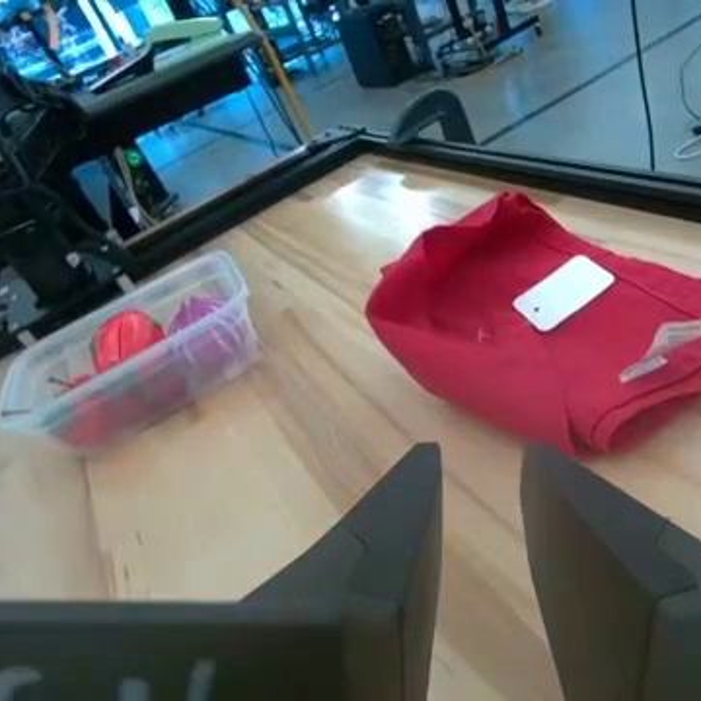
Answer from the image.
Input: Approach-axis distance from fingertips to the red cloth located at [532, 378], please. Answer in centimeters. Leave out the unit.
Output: 17.2
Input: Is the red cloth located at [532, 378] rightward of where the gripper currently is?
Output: Yep
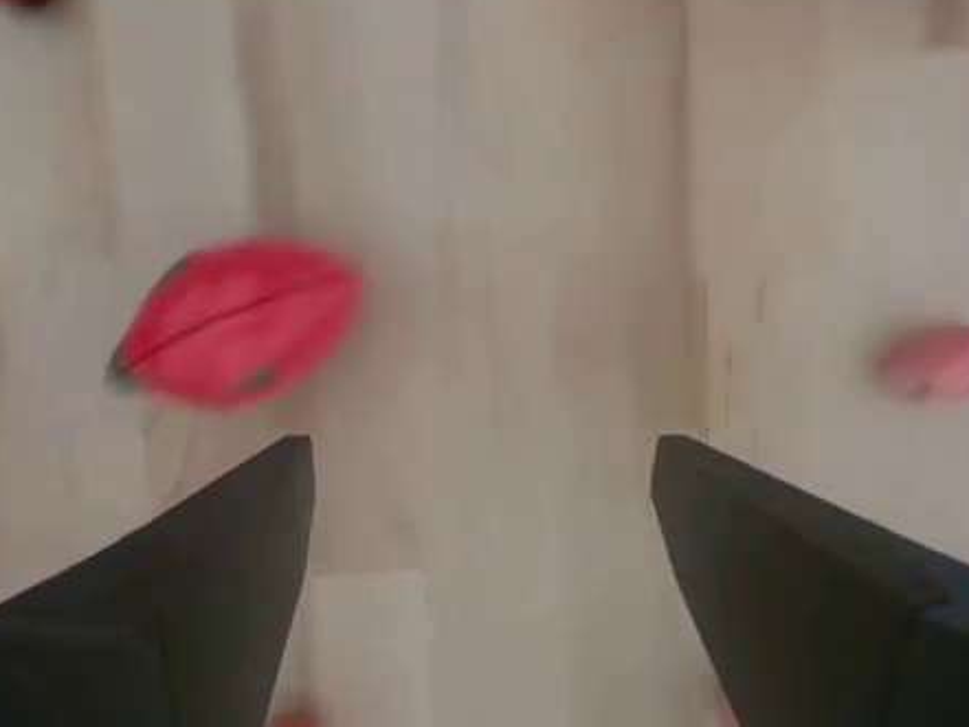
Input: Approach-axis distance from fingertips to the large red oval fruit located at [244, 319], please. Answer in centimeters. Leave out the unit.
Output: 8.4
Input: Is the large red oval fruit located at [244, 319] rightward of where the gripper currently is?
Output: Nope
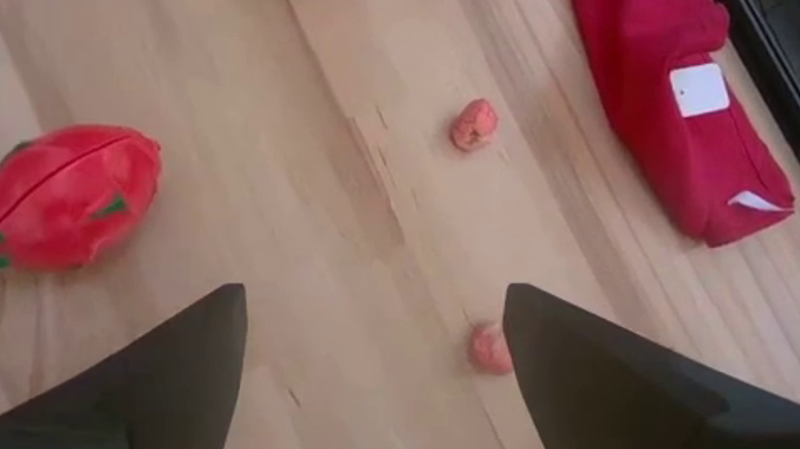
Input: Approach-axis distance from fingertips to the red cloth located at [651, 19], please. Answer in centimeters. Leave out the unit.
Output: 28.3
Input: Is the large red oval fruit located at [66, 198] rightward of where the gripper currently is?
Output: Nope
